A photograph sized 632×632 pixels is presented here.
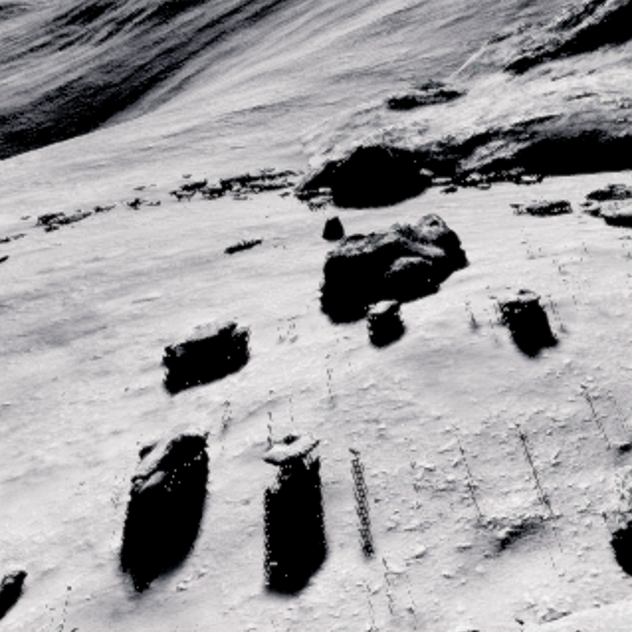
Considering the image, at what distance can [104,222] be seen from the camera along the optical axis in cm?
2929

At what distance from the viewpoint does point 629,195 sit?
1432cm

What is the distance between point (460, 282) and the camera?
1018 centimetres

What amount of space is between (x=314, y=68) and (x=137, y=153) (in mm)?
24566

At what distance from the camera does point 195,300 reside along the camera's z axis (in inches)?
584

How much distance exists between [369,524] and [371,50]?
2547 inches

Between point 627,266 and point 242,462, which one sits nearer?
point 242,462

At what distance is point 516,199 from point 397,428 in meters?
12.7

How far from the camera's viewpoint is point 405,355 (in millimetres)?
8022

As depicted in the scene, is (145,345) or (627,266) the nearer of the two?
(627,266)

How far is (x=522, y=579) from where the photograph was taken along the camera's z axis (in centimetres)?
454

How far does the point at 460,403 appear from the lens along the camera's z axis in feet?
22.6

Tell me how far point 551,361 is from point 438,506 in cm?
234

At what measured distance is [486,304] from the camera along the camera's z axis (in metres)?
8.72

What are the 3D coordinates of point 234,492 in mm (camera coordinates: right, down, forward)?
(-771, 1814, 6875)

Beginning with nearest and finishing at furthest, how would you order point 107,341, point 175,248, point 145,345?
1. point 145,345
2. point 107,341
3. point 175,248

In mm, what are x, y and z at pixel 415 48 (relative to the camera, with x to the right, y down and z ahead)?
(9453, -25007, 58114)

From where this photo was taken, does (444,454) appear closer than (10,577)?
Yes

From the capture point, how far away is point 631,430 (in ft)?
18.6

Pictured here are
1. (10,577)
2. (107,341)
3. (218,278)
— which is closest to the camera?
(10,577)

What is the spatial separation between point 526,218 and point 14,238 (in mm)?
22890

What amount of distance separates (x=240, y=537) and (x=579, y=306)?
5.10 metres

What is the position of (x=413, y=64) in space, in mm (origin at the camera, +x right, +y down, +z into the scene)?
(8506, -21578, 53351)
